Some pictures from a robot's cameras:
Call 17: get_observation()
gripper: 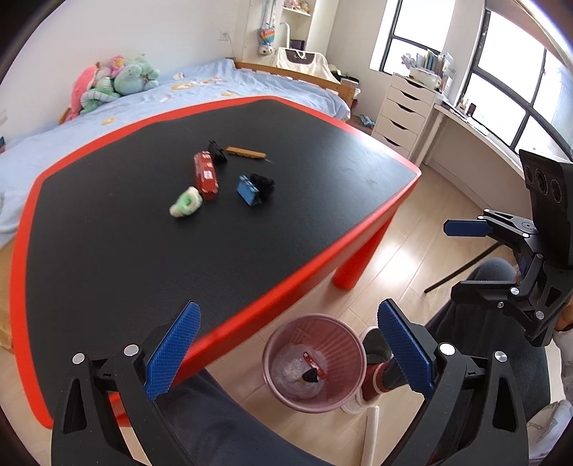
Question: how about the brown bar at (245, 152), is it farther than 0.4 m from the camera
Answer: nope

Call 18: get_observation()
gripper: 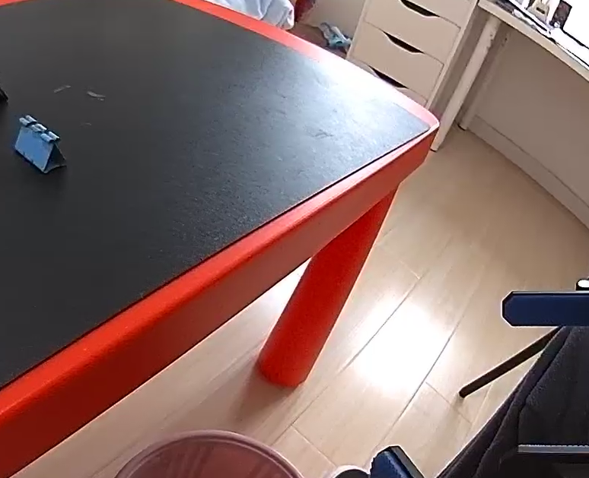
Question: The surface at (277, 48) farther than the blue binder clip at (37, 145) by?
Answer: about 0.257 m

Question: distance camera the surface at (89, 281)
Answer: about 0.174 m

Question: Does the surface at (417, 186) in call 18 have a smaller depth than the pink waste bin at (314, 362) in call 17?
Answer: nope

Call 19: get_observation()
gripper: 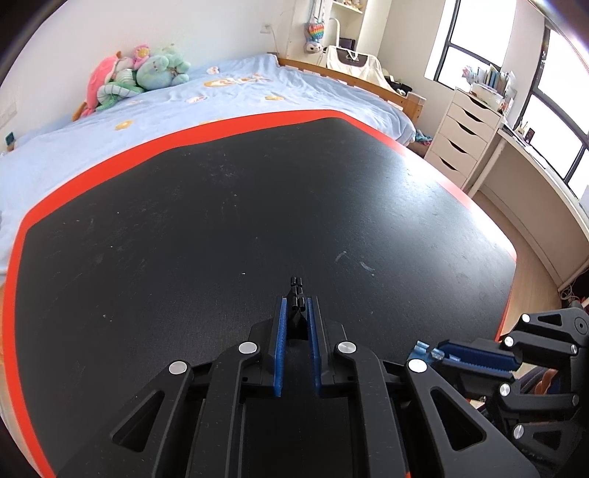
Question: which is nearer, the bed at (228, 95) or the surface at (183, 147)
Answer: the surface at (183, 147)

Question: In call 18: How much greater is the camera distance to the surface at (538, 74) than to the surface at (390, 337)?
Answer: about 0.847 m

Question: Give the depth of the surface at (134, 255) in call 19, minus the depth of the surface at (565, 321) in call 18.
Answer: -0.038 m

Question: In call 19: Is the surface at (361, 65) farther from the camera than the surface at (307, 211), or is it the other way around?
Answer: the surface at (361, 65)

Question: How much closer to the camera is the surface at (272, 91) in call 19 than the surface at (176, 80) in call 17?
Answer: 0.244 m

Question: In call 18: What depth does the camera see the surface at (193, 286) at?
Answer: about 0.191 m

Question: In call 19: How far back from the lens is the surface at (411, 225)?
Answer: about 0.244 m

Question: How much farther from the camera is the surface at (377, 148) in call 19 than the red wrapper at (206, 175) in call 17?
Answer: 0.123 m

